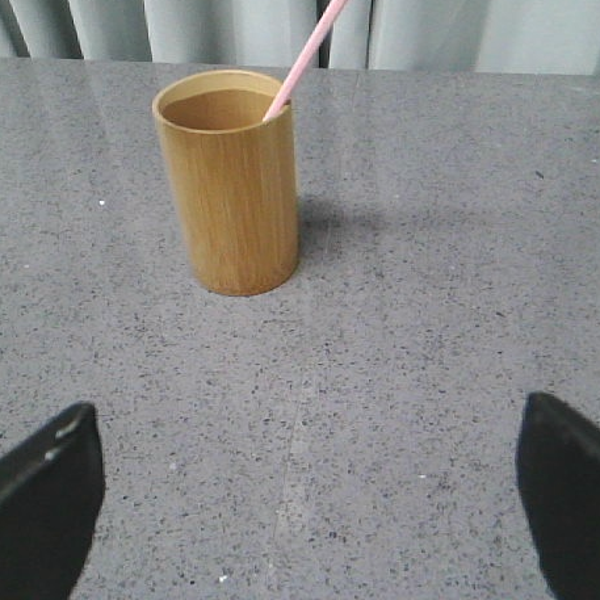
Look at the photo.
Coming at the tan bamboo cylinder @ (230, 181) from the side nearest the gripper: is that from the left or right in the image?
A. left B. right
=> B
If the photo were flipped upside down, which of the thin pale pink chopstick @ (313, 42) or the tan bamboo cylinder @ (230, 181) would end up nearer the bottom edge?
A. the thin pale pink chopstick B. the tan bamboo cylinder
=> A
